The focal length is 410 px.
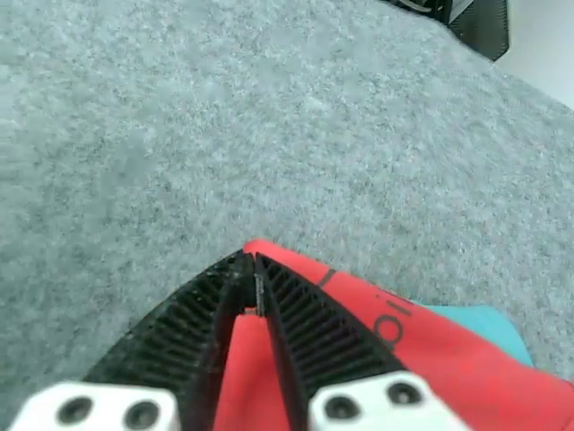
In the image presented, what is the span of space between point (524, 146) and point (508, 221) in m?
0.064

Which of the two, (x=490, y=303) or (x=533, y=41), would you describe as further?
(x=533, y=41)

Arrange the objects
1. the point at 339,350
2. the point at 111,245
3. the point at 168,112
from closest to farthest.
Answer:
the point at 339,350
the point at 111,245
the point at 168,112

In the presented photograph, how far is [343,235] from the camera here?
0.715ft

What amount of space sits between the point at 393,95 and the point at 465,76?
0.223 feet

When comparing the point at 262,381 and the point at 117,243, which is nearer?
the point at 262,381

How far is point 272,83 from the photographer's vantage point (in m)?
0.238

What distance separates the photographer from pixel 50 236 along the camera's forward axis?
17.4 centimetres

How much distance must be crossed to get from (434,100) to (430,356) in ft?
0.577

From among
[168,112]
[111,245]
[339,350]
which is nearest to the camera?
[339,350]

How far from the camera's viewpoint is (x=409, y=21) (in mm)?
288

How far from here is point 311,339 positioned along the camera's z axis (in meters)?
0.096

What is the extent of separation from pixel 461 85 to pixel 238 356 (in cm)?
24.3

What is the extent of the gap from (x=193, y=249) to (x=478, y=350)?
129 millimetres

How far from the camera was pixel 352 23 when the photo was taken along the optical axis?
0.274 m

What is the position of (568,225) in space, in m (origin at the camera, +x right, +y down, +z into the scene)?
(0.193, 0.010, 0.275)

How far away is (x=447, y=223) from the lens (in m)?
0.243

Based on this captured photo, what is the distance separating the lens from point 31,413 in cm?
7.0

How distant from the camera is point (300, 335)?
0.322 ft

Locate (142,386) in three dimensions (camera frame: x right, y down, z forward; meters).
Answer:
(-0.028, 0.035, 0.080)

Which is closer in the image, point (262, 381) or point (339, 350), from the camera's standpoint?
point (339, 350)

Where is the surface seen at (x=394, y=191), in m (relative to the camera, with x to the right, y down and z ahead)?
(0.065, -0.011, 0.237)

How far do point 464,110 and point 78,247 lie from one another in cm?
25.0
